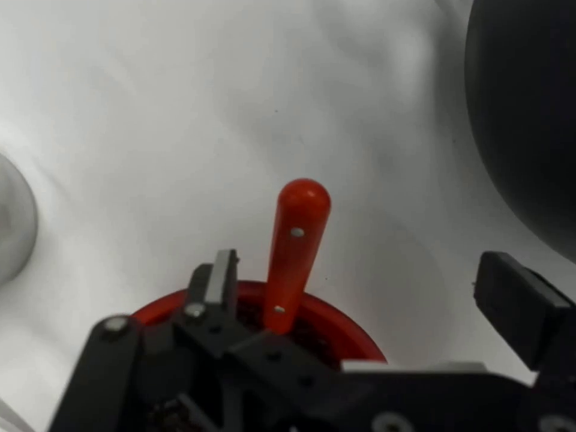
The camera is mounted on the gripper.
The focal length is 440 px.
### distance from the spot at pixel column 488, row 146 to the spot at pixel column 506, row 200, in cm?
Approx. 3.4 centimeters.

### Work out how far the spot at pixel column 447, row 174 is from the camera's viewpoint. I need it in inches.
Approx. 10.0 inches.

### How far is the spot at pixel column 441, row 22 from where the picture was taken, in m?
Approx. 0.240 meters.

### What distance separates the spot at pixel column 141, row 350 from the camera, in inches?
Approx. 3.9 inches.

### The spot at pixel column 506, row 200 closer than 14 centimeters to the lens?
No.

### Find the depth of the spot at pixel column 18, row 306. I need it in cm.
Approx. 23.7 centimeters.

